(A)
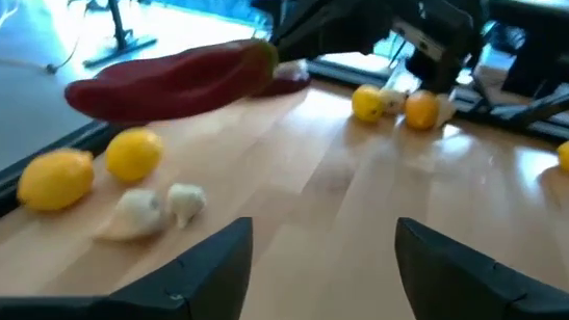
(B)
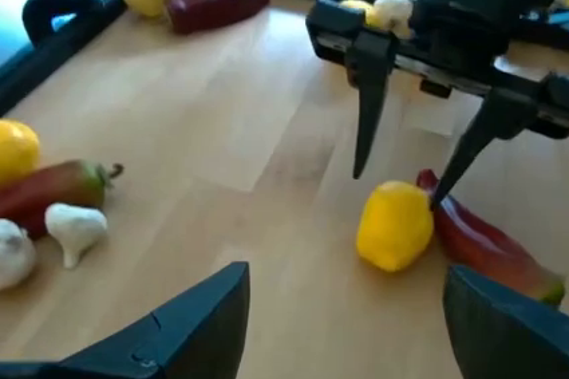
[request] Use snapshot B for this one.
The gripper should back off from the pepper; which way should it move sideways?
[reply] right
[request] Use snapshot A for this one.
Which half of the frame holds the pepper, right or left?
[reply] left
